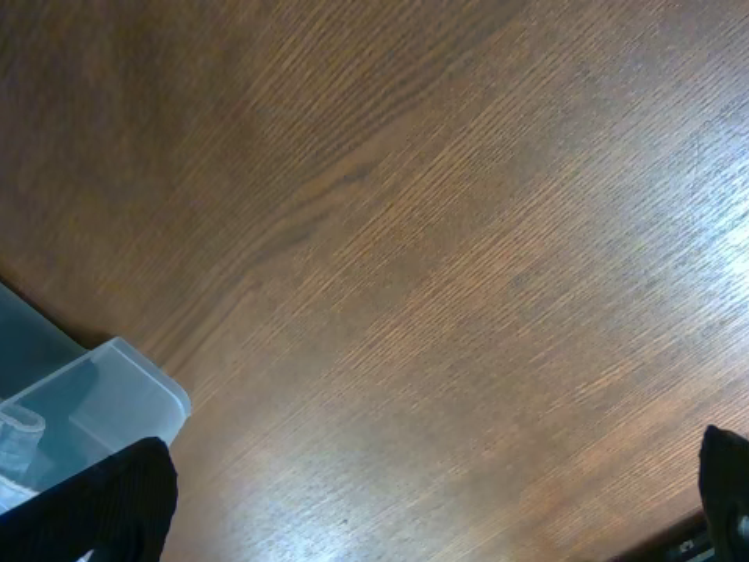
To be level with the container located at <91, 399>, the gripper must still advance 182 millimetres.
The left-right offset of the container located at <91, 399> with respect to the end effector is 204 millimetres to the left.
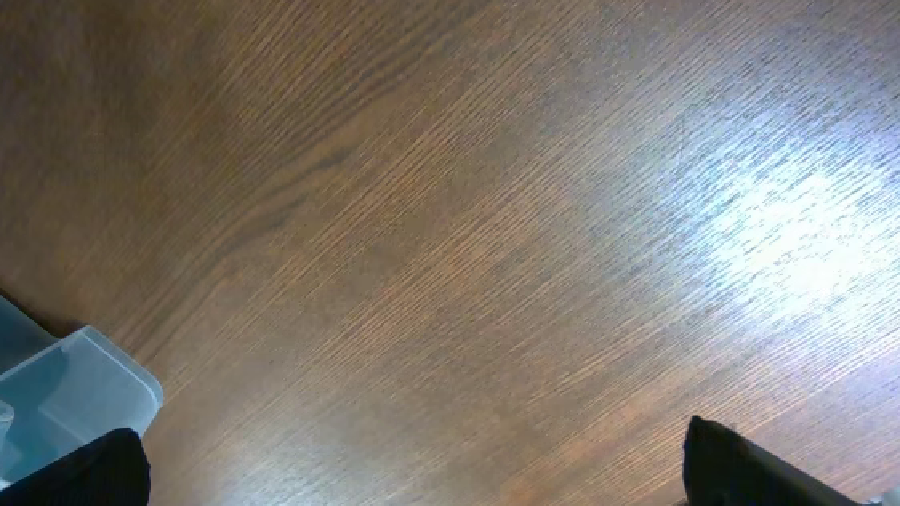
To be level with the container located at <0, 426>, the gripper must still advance 131 millimetres.
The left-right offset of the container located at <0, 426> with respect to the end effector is 200 millimetres to the left.
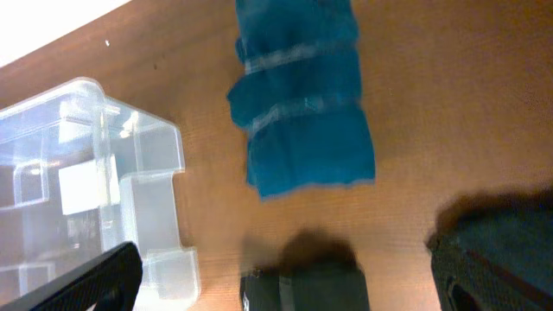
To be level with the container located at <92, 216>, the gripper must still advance 277 millimetres.
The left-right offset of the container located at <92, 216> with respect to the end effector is 282 millimetres to the left.
